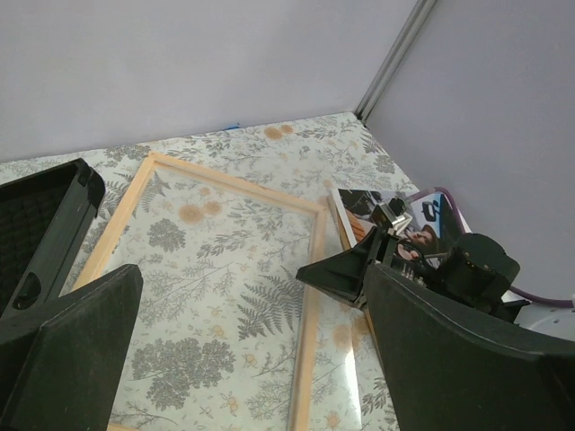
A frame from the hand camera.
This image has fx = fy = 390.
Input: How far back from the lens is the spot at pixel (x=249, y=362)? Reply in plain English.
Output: It's 51.6 centimeters away.
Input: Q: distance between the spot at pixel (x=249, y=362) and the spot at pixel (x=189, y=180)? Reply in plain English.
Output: Straight line: 33.0 centimeters.
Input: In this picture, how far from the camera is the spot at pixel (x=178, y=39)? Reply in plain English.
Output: Estimated at 58.1 centimeters.
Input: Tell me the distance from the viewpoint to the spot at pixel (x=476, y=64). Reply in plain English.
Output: Estimated at 77.2 centimeters.
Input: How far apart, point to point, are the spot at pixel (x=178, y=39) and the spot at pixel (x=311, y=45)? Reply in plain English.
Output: About 27.0 centimeters, straight-line.
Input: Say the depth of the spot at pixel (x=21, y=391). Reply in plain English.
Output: Roughly 6.9 centimeters from the viewpoint.
